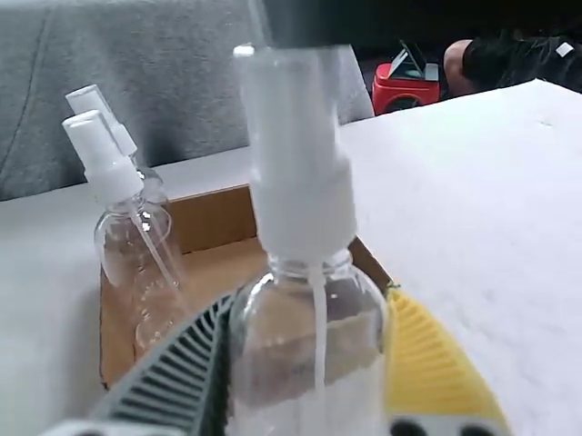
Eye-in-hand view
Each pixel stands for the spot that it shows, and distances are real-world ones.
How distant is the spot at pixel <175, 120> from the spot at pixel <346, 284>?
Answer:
15.4 in
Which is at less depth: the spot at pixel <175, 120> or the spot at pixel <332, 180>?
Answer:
the spot at pixel <332, 180>
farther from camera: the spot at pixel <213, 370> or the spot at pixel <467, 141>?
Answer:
the spot at pixel <467, 141>
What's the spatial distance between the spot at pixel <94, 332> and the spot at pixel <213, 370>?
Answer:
8.7 in
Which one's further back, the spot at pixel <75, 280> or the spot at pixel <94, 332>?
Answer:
the spot at pixel <75, 280>
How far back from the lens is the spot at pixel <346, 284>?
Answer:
4.0 in
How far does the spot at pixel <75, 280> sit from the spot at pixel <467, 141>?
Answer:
17.1 in
